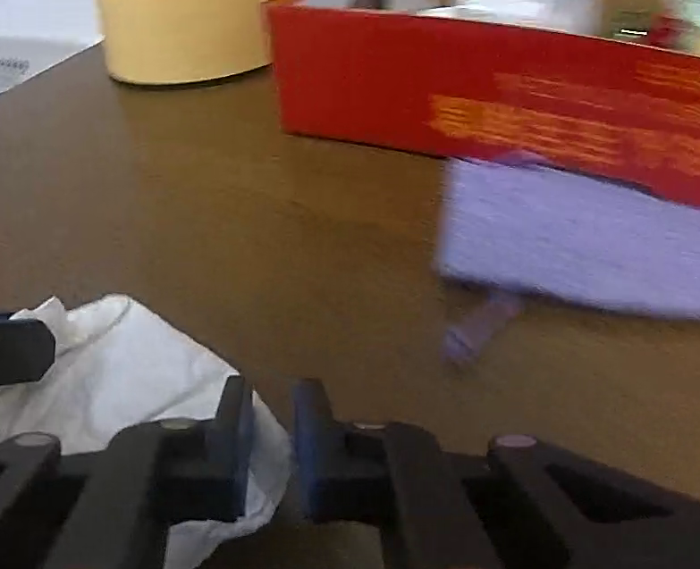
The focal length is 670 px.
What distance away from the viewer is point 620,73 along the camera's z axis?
0.826ft

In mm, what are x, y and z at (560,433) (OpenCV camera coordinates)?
(64, 46, 193)

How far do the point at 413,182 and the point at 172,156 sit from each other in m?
0.127

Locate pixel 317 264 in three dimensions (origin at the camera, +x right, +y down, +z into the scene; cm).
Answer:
(-1.3, -0.8, 26.1)

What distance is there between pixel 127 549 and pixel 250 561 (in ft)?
0.367

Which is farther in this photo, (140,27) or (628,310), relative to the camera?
(140,27)

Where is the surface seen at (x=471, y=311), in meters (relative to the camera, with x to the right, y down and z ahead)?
(0.044, 0.010, 0.237)

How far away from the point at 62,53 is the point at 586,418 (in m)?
1.088

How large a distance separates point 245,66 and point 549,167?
0.214 metres

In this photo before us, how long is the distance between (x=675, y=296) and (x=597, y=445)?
0.244 feet

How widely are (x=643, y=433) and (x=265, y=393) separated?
12.1 cm

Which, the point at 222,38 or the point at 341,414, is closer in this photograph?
the point at 341,414

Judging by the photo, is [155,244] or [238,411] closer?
[238,411]

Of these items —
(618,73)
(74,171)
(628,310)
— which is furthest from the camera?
(74,171)

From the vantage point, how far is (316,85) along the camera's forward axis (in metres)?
0.318

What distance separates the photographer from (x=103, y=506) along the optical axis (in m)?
0.070

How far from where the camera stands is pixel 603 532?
66 millimetres

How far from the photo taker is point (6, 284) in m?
0.258

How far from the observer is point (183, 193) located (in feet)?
1.003

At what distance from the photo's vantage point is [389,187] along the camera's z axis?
30.0 cm

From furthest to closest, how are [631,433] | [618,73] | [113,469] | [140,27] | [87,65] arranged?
[87,65]
[140,27]
[618,73]
[631,433]
[113,469]

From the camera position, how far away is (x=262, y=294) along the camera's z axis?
0.812 feet

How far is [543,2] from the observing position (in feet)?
1.238
